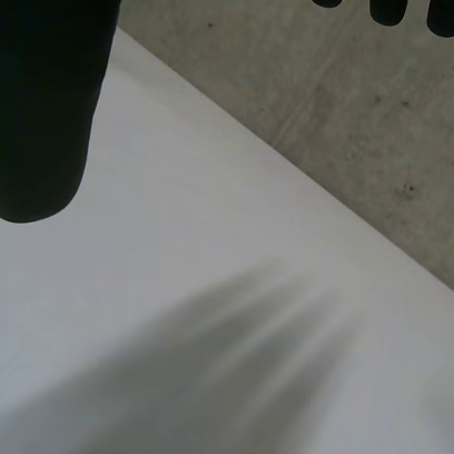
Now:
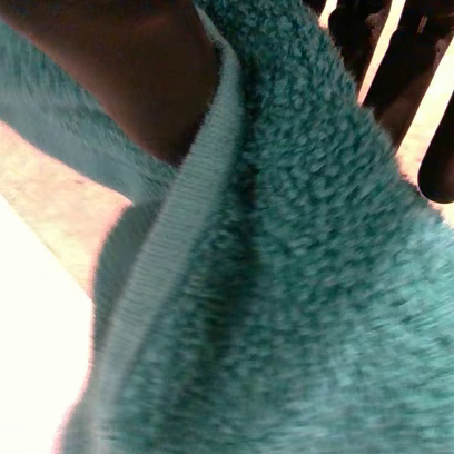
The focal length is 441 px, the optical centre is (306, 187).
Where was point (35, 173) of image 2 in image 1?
[172, 25]
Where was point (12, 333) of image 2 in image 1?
[196, 132]
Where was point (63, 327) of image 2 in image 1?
[230, 136]
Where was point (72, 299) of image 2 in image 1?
[229, 121]
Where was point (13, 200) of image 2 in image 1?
[161, 54]
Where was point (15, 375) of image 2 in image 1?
[208, 154]
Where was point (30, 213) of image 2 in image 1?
[177, 61]
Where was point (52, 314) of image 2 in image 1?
[219, 127]
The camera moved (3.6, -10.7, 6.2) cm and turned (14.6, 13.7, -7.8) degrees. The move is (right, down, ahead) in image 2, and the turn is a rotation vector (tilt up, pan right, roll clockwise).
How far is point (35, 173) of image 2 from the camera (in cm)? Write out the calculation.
Same point in image 1: (172, 25)
Lens distortion: small
Without the rotation = (172, 25) rotated by (-14.6, -13.7, 7.8) degrees = (77, 110)
Disparity in y = 110 − 173 = -63 px
Pixels from centre = 110 − 187 = -77 px
Depth = (focal length × move down − pixels from centre × move ahead) / disparity = (441 × (-10.7) − (-77) × 6.2) / (-63) = (-4718.7 − (-477.4)) / (-63) = -4241.3 / (-63) = 67.3 cm
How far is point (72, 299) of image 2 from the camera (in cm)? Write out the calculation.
Same point in image 1: (229, 121)
Lens distortion: small
Without the rotation = (229, 121) rotated by (-14.6, -13.7, 7.8) degrees = (117, 215)
Disparity in y = 215 − 299 = -84 px
Pixels from centre = 215 − 187 = 28 px
Depth = (focal length × move down − pixels from centre × move ahead) / disparity = (441 × (-10.7) − 28 × 6.2) / (-84) = (-4718.7 − 173.6) / (-84) = -4892.3 / (-84) = 58.2 cm
